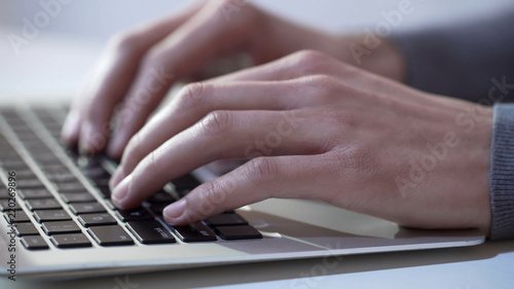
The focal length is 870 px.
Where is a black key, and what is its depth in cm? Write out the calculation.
Location: (150, 231)
Edge pixels: (126, 225), (174, 239)
Size in pixels = √((174 − 126)² + (239 − 225)²) = 50 px
Real size ≈ 1.7 cm
Depth = focal length × real size ÷ size in pixels = 870 × 1.7 ÷ 50 = 29.6 cm
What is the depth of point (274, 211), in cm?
33.7
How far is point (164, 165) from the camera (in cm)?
33.2
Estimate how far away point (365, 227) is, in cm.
32.3
